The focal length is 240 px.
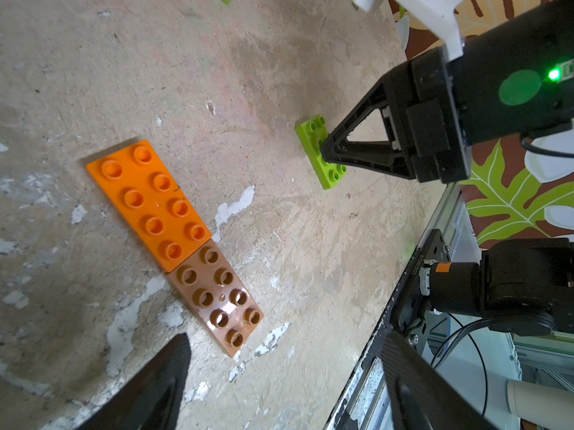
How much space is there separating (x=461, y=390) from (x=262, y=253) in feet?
1.424

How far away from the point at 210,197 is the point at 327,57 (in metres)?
0.213

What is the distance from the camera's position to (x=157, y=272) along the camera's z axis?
0.138 m

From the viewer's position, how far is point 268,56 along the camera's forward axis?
0.701 ft

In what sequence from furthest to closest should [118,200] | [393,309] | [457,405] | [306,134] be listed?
[393,309], [306,134], [118,200], [457,405]

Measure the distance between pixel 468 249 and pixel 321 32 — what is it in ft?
1.659

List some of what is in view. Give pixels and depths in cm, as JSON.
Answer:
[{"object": "orange studded plastic brick", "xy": [151, 203], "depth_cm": 13.0}, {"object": "tan-brown studded plastic brick", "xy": [220, 301], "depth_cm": 14.8}]

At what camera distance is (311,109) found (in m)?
0.242

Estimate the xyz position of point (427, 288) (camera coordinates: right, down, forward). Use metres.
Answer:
(0.189, 0.093, 0.324)

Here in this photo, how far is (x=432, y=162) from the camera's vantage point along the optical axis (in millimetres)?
134

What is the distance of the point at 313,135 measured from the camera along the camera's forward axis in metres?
0.226

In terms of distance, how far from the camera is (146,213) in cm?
12.9

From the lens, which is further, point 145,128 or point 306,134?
point 306,134

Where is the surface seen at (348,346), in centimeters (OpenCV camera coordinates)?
(5.9, 11.9, 23.5)

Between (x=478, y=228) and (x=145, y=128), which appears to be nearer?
(x=145, y=128)

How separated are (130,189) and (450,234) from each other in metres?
0.514

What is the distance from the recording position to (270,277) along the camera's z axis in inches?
7.33

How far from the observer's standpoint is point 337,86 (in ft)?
0.914
